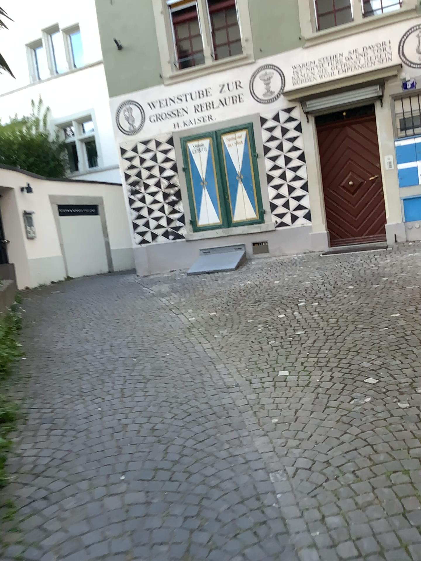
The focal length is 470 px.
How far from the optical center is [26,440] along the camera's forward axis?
265 centimetres

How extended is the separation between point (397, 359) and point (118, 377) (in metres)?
2.05

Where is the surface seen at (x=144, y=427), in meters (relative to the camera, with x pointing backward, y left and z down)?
(-2.74, 0.38, 0.90)

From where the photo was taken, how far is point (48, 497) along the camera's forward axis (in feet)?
6.90

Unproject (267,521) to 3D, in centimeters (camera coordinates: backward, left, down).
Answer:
(-187, -23, 99)

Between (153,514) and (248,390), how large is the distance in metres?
1.34

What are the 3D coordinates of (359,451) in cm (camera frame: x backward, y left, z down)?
(-224, -72, 85)

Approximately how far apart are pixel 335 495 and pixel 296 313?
304 centimetres

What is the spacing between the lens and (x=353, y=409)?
2.65 meters

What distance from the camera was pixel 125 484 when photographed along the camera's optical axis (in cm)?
218

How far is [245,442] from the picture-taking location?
8.14 feet

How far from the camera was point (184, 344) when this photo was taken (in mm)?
4438

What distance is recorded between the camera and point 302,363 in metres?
3.48

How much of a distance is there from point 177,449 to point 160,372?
1.24m

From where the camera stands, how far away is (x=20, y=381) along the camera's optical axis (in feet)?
11.9

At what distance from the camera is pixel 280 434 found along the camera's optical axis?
2527 millimetres
